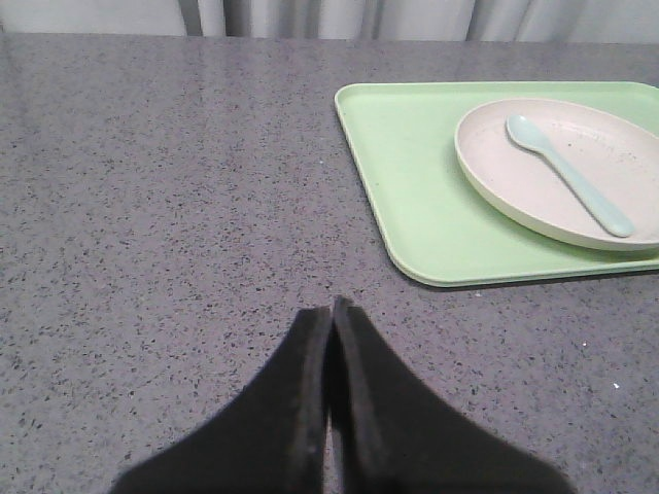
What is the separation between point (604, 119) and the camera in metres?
0.476

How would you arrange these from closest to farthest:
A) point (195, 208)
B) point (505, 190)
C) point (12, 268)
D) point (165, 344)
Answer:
point (165, 344), point (12, 268), point (195, 208), point (505, 190)

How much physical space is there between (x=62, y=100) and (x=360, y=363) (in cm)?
47.8

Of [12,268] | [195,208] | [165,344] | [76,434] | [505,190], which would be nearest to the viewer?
[76,434]

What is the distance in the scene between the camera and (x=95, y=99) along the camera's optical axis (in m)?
0.475

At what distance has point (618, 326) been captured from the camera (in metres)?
0.327

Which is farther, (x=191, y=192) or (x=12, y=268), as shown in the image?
(x=191, y=192)

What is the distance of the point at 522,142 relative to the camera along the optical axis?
0.460 meters

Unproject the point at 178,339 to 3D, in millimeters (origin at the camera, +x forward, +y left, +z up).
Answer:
(291, 87, -66)

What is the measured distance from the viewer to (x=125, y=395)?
0.867ft

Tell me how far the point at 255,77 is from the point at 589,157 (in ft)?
1.104

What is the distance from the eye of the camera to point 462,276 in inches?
13.57

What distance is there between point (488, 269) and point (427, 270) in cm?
4.4

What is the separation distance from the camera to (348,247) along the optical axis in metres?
0.359

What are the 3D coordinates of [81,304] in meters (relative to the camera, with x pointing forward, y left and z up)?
(0.304, 0.148, -0.048)

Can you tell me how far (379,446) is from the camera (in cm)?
6.5

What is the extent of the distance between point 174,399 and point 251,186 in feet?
0.599

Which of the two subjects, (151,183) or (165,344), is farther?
(151,183)

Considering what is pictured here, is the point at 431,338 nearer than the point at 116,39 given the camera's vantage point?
Yes

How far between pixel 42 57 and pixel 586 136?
1.801ft

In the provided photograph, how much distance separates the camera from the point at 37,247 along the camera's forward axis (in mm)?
335

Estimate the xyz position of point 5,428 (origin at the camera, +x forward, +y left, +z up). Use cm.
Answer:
(24.7, 15.8, -10.0)
